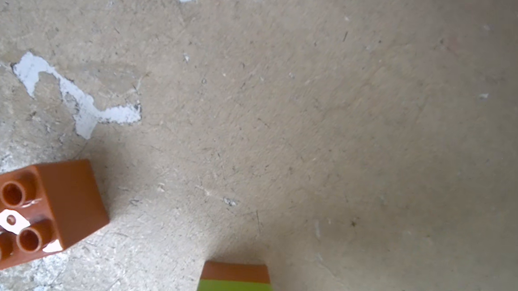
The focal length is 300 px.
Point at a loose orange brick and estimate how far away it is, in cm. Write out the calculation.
Pixel: (32, 215)
Edge pixels: (19, 169), (48, 255)
Size in the image = √((48 − 19)² + (255 − 169)²) = 91 px
Real size ≈ 3.1 cm
Depth = focal length × real size ÷ size in the image = 300 × 3.1 ÷ 91 = 10.2 cm
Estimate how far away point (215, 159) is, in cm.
14.3
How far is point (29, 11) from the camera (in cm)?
13.7
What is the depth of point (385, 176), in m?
0.142
